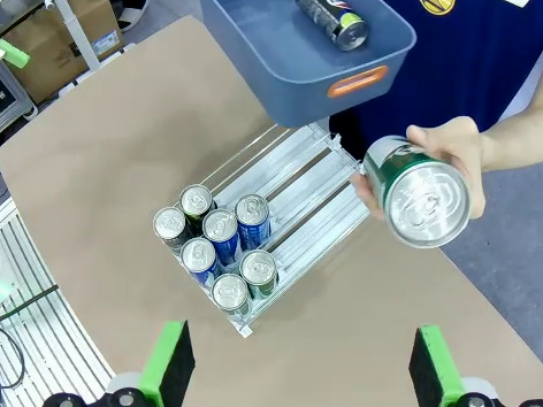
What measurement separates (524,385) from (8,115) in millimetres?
2216

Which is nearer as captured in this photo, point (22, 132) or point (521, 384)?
point (521, 384)

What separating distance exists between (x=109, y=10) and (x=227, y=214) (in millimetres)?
1676

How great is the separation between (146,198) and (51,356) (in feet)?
1.395

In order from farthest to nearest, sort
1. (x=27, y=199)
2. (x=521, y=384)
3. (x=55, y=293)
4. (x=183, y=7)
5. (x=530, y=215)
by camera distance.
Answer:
(x=183, y=7)
(x=530, y=215)
(x=55, y=293)
(x=27, y=199)
(x=521, y=384)

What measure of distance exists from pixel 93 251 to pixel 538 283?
1.800 metres

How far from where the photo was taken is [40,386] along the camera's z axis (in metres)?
0.759

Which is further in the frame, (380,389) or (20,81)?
(20,81)

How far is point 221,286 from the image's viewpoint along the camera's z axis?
56.9 cm

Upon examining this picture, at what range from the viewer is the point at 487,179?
1785mm

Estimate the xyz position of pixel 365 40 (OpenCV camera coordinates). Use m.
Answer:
(0.116, -0.206, 0.487)

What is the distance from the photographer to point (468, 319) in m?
0.678

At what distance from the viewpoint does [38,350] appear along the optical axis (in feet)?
2.592

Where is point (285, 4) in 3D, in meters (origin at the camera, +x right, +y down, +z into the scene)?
(0.017, -0.275, 0.527)

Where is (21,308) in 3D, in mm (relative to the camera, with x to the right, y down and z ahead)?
(-552, 223, 776)

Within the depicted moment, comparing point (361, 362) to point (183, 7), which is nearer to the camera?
point (361, 362)

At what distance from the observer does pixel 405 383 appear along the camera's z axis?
63.9 cm

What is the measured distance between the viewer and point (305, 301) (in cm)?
69.9

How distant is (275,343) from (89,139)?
57.0 cm

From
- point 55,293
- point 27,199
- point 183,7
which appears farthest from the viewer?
point 183,7

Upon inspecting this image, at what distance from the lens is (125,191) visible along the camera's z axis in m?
0.785

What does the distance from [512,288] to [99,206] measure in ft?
5.483

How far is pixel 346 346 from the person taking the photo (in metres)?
0.667
